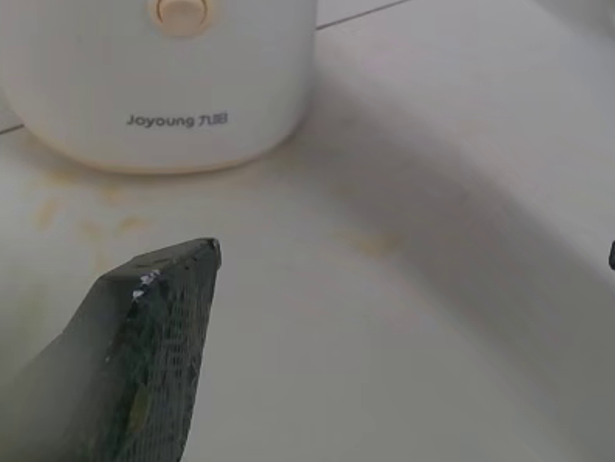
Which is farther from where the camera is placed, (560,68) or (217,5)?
(560,68)

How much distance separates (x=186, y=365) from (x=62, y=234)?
0.531 ft

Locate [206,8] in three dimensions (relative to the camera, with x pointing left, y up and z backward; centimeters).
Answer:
(3.4, 7.5, -20.7)

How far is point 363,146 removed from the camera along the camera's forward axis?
0.288 meters

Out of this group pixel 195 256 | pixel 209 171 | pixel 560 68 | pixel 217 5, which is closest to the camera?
pixel 195 256

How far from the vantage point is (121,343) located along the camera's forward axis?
2.55 inches

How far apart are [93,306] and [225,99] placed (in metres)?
0.176

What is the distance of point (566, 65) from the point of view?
375 millimetres

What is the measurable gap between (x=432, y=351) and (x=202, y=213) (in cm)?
10.4

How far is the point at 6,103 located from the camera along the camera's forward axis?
27.2 centimetres

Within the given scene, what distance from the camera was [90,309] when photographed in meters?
0.070

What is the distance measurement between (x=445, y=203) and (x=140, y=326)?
21.9cm

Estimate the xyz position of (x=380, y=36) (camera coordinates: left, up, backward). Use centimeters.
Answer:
(-4.3, 11.6, -35.6)

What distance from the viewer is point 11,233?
226 mm

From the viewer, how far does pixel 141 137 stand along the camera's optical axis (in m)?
0.239

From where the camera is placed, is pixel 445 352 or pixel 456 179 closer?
pixel 445 352

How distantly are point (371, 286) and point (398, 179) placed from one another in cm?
6.6

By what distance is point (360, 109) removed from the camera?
12.09 inches

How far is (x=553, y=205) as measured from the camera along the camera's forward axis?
28.3 centimetres

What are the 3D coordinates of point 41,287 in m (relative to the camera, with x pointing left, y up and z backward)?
(0.089, -0.019, -0.212)

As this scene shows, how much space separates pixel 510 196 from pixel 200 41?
158 mm

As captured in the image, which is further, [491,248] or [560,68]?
[560,68]

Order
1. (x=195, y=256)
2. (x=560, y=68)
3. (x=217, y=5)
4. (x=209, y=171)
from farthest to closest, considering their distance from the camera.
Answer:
(x=560, y=68)
(x=209, y=171)
(x=217, y=5)
(x=195, y=256)
